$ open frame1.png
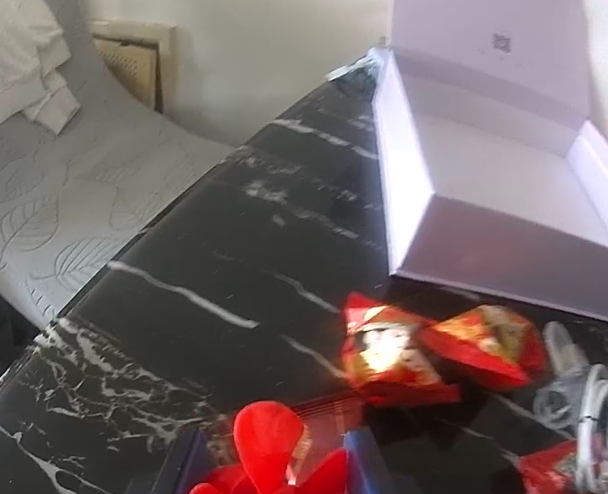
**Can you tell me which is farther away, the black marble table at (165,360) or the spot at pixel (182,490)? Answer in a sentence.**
The black marble table at (165,360) sits farther back.

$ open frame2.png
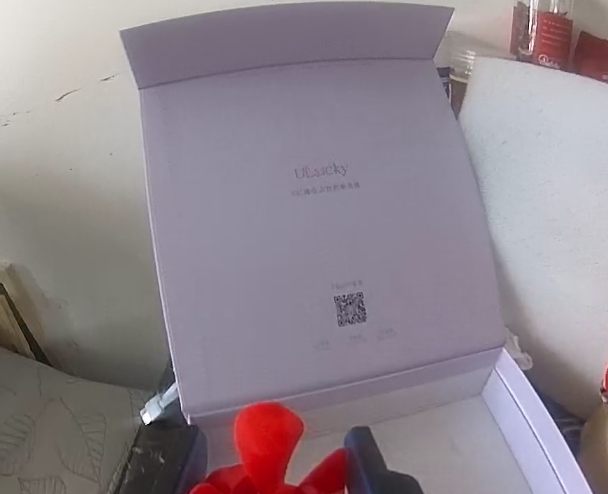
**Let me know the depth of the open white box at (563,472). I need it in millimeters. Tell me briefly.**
204 millimetres from the camera.

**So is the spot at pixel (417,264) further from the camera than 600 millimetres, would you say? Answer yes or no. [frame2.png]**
no

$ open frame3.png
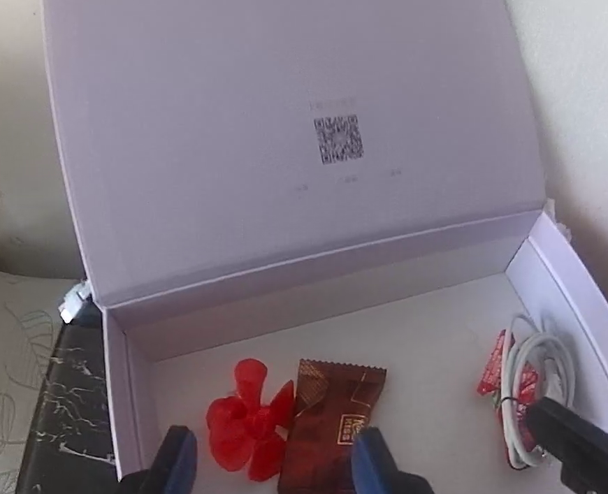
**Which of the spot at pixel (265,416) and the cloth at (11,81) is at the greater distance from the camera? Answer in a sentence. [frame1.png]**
The cloth at (11,81) is farther.

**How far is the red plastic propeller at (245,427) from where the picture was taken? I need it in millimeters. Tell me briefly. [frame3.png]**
158 millimetres, roughly.

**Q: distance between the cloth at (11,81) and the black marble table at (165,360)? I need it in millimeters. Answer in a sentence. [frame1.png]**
I'd say 695 millimetres.

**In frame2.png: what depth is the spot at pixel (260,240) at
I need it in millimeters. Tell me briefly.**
Roughly 262 millimetres from the viewpoint.

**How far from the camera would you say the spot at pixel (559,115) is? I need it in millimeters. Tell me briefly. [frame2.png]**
Around 246 millimetres.

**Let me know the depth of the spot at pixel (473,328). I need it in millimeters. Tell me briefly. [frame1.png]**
About 175 millimetres from the camera.

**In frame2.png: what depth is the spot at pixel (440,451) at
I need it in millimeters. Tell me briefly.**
Looks like 266 millimetres.

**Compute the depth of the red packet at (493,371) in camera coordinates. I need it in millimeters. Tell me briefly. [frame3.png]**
About 186 millimetres from the camera.

